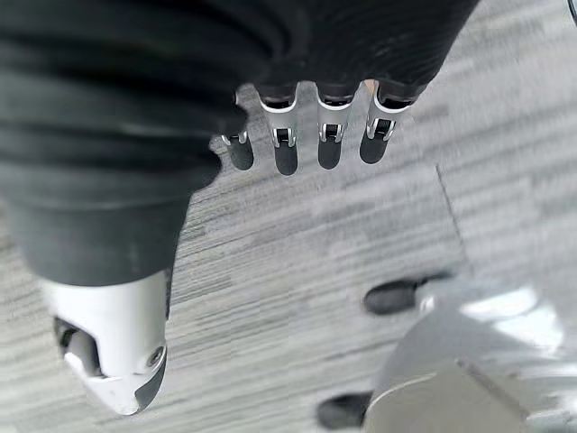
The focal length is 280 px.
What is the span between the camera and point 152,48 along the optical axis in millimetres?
46

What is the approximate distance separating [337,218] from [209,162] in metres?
0.548

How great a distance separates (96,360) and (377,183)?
57.4cm

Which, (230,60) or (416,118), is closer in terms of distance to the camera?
(230,60)

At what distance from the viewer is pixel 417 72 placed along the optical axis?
0.282 ft

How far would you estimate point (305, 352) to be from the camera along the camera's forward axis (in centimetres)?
62.1

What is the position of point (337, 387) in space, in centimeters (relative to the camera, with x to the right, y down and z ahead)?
(13.5, 33.3, 60.7)

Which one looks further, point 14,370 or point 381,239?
point 14,370

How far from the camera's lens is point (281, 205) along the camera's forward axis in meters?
0.620

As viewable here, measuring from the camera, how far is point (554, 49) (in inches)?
19.30

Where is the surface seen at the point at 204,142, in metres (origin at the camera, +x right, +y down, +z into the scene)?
(-0.015, -0.019, 0.062)

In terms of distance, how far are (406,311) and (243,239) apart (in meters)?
0.367

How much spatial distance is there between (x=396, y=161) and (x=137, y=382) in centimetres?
58.5

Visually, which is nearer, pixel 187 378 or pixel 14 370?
pixel 187 378

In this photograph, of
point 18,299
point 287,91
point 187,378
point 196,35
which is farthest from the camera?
point 18,299

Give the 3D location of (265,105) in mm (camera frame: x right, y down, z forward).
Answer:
(-4, -64, 148)

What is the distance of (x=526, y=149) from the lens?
511mm

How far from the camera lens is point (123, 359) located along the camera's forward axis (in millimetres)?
75

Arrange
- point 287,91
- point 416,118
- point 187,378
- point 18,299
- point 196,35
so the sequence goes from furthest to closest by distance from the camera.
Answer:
point 18,299 > point 187,378 > point 416,118 > point 287,91 > point 196,35

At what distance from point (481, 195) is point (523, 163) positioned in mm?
85

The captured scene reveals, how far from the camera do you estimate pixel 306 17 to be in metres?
0.060

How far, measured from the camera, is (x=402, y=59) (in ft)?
0.258

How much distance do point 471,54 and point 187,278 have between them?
73.4 cm
